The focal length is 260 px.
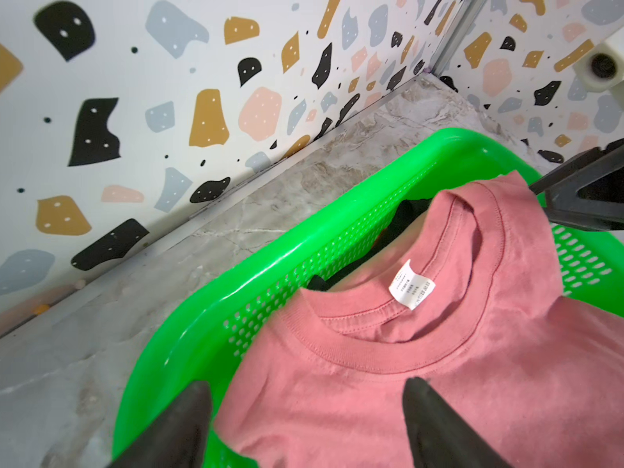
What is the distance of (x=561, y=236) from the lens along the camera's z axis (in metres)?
0.250

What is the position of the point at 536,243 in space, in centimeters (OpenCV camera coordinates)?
(17.5, 0.7, 20.6)

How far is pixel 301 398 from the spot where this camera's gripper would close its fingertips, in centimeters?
6.2

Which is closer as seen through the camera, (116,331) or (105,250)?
(116,331)

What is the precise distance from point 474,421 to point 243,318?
6.10 inches

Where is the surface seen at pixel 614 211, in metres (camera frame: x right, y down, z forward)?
(0.191, -0.014, 0.168)

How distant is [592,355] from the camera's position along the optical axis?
0.178m

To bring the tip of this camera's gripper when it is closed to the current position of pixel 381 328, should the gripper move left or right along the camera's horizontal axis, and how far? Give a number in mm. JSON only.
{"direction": "right", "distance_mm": 47}

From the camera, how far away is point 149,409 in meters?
0.106

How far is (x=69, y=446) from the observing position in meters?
0.157

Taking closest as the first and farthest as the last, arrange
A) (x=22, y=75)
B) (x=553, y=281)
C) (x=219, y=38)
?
(x=22, y=75) < (x=219, y=38) < (x=553, y=281)

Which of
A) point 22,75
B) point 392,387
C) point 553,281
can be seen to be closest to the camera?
point 22,75

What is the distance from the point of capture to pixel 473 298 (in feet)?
0.620

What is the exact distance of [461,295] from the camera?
19.2 centimetres

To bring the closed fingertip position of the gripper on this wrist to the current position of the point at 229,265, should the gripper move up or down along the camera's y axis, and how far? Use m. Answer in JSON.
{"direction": "up", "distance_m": 0.026}

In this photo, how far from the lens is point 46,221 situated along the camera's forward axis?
16.1 centimetres

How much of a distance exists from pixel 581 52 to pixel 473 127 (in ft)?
0.645

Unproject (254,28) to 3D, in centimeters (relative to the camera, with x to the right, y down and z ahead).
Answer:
(-4.3, -14.2, 19.7)

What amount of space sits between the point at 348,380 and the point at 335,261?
0.081m

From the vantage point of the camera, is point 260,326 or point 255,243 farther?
point 255,243

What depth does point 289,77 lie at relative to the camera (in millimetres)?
264

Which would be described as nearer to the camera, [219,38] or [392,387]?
[392,387]

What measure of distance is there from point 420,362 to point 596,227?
14.4 cm

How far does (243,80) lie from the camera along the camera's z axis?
22.1 cm

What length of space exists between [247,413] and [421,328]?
0.119m

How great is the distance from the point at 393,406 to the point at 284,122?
27.3cm

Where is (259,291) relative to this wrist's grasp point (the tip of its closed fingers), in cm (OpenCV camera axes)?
(-2.9, -2.2, 5.4)
